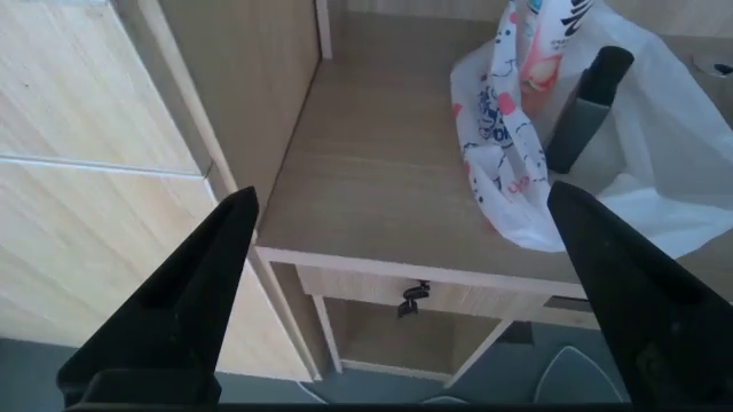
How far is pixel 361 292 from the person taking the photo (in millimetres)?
459

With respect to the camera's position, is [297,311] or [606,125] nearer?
[606,125]

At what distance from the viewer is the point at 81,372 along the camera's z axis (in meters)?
0.069

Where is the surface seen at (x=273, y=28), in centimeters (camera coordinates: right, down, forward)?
(-9.5, -17.6, 35.8)

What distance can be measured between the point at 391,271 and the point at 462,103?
209 mm

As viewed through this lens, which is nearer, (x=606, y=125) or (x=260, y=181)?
(x=260, y=181)

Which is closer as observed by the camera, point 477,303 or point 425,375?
point 477,303

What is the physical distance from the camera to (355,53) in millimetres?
547

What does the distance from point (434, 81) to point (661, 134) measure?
0.264 m

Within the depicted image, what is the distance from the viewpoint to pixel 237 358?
769mm

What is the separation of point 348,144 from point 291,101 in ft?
0.272

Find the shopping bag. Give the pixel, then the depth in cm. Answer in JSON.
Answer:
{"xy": [538, 149], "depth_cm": 36.1}

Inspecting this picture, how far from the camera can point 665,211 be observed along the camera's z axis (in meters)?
0.326

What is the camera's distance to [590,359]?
38.36 inches

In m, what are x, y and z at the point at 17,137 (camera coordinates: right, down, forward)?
(-0.258, -0.054, 0.270)

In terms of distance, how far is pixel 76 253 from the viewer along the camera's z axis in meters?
0.423

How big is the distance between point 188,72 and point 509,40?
0.334 metres

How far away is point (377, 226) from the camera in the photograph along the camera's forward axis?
15.31 inches
